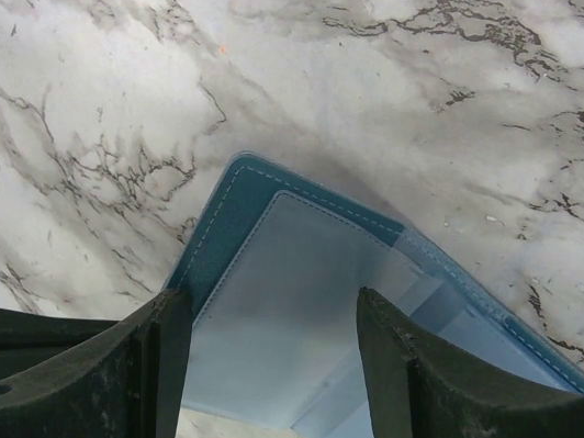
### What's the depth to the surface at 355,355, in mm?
176 mm

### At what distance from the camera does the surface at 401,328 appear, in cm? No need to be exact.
10 cm

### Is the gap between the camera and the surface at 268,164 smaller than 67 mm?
no

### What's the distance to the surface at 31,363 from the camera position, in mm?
128 mm

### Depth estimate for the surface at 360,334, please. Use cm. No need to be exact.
14 cm

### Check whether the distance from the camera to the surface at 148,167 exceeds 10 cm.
yes

